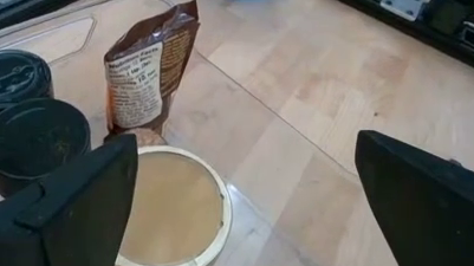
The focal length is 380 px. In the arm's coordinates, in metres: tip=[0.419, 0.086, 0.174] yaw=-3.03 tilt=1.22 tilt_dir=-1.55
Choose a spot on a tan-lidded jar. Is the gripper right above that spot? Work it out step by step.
Tan-lidded jar: at (171, 211)
Where the gripper would land: (198, 240)
Gap right in the image ≈ -0.012 m
Gap up in the image ≈ 0.010 m
Image right, in the arm's axes = (cos(yaw), sin(yaw)) = (cos(-3.03), sin(-3.03)) = (-0.994, -0.111)
Image up, in the arm's axes = (-sin(yaw), cos(yaw)) = (0.111, -0.994)
Move = gap right · image right + gap up · image up = -0.012 · (-0.994, -0.111) + 0.010 · (0.111, -0.994) = (0.013, -0.009) m
Goal = tip + move = (0.419, 0.086) + (0.013, -0.009) = (0.432, 0.077) m
Length of the move = √(0.013² + (-0.009)²) = 0.016 m
Lined up (within 0.02 m)? 0.016 < 0.02, so yes
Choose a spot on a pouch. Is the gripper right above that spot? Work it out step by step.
Pouch: at (149, 73)
Where the gripper would land: (198, 240)
Gap right in the image ≈ -0.030 m
Gap up in the image ≈ 0.114 m
Image right, in the arm's axes = (cos(yaw), sin(yaw)) = (cos(-3.03), sin(-3.03)) = (-0.994, -0.111)
Image up, in the arm's axes = (-sin(yaw), cos(yaw)) = (0.111, -0.994)
Move = gap right · image right + gap up · image up = -0.030 · (-0.994, -0.111) + 0.114 · (0.111, -0.994) = (0.042, -0.110) m
Goal = tip + move = (0.419, 0.086) + (0.042, -0.110) = (0.461, -0.024) m
Length of the move = √(0.042² + (-0.110)²) = 0.118 m
Lined up (within 0.02 m)? 0.118 ≥ 0.02, so no
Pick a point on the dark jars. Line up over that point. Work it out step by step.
Dark jars: at (23, 111)
Where the gripper would land: (198, 240)
Gap right in the image ≈ -0.082 m
Gap up in the image ≈ 0.048 m
Image right, in the arm's axes = (cos(yaw), sin(yaw)) = (cos(-3.03), sin(-3.03)) = (-0.994, -0.111)
Image up, in the arm's axes = (-sin(yaw), cos(yaw)) = (0.111, -0.994)
Move = gap right · image right + gap up · image up = -0.082 · (-0.994, -0.111) + 0.048 · (0.111, -0.994) = (0.087, -0.039) m
Goal = tip + move = (0.419, 0.086) + (0.087, -0.039) = (0.506, 0.047) m
Length of the move = √(0.087² + (-0.039)²) = 0.095 m
Lined up before moving (within 0.02 m)? 0.095 ≥ 0.02, so no
